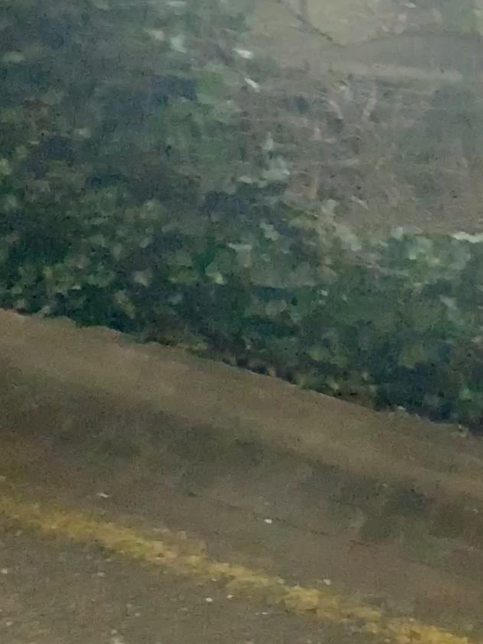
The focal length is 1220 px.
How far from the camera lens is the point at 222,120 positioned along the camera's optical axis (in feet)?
9.70

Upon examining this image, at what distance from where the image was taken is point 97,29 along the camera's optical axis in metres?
2.95

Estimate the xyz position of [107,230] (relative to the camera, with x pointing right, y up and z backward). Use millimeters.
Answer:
(-338, 235, -3151)

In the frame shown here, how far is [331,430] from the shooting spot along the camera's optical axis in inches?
118

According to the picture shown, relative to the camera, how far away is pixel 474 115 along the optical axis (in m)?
2.61

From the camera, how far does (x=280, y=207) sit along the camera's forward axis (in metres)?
3.05

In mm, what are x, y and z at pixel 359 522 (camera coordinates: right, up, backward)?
(267, -450, -2719)

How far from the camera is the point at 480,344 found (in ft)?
9.34

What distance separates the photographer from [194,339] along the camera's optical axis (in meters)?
3.24

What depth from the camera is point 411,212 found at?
9.52 feet

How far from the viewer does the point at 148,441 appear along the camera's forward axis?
3.00 metres
